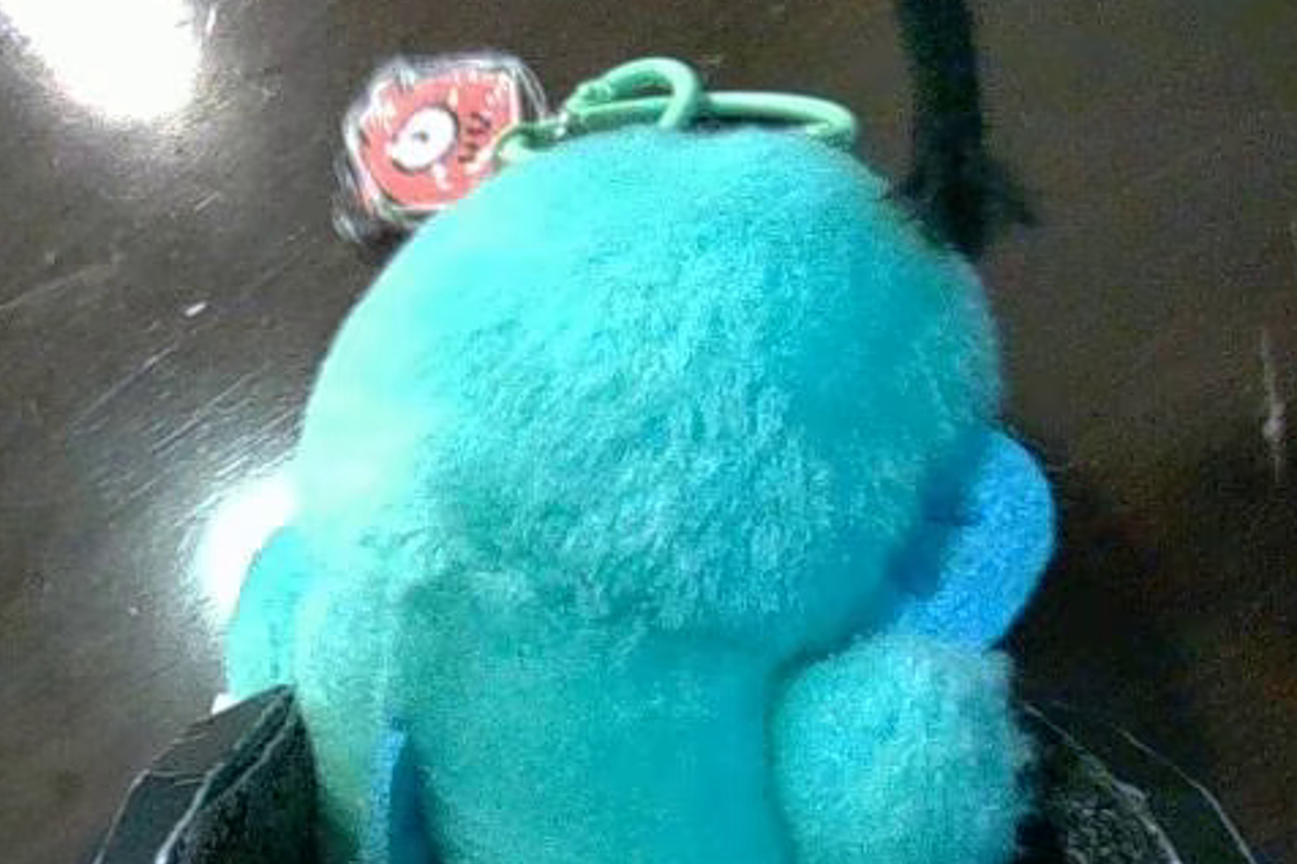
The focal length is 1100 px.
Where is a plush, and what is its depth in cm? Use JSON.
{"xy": [655, 644], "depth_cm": 8.2}
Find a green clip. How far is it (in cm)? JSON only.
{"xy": [679, 99], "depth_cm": 13.9}
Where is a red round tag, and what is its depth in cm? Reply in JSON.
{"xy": [437, 137], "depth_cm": 15.4}
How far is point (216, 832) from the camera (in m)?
0.080
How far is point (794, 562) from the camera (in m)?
0.082
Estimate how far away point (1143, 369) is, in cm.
11.8
